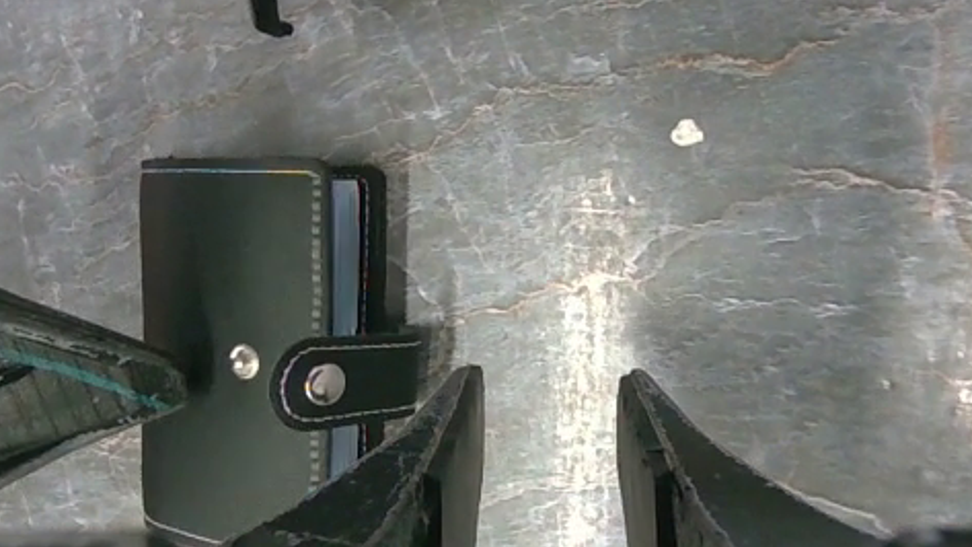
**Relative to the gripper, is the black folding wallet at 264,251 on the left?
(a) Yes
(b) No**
(a) Yes

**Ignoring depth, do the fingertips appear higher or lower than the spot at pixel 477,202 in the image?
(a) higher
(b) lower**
(b) lower

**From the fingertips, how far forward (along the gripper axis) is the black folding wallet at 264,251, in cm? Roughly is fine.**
6cm

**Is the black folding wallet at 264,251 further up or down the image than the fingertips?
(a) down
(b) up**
(b) up

